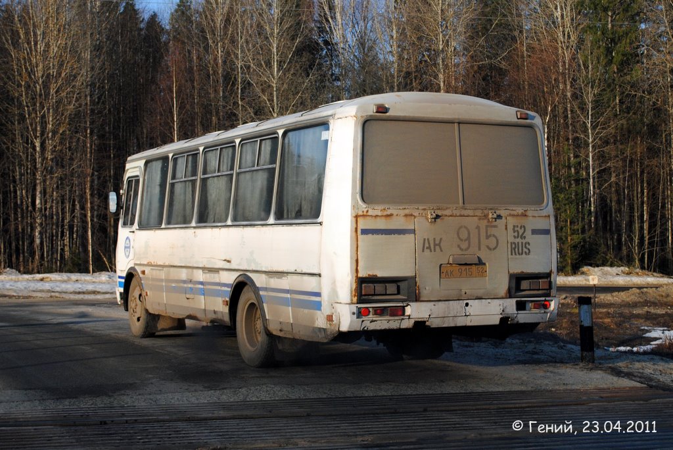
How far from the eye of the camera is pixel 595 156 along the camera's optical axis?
4162 cm

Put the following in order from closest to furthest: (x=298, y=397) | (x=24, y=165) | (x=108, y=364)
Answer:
(x=298, y=397) → (x=108, y=364) → (x=24, y=165)

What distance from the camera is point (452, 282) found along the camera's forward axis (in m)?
9.01

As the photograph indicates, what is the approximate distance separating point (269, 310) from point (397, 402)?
2356mm

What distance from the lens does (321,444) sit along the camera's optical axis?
6.52 m

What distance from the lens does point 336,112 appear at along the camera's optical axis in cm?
915

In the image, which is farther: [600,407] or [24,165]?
[24,165]

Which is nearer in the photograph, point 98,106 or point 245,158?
point 245,158

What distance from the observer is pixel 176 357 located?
11.8 meters

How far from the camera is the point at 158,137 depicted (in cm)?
5547

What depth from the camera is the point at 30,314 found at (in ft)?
61.7

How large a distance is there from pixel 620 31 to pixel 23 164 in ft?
100

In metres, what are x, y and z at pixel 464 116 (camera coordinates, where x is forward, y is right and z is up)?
(9.41, 1.40, 1.19)

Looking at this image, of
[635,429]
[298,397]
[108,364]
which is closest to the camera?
[635,429]

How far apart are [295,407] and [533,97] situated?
131 feet

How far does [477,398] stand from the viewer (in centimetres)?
841

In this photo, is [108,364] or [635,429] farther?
[108,364]

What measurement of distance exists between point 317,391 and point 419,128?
299 cm

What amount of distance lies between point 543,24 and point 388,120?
37.1m

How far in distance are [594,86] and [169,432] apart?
120ft

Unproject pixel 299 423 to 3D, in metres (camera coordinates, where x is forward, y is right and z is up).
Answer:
(7.32, -0.32, -1.69)

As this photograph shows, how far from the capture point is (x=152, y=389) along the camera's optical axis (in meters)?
9.17

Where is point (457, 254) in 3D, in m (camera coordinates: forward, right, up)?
(9.07, 1.28, -0.31)
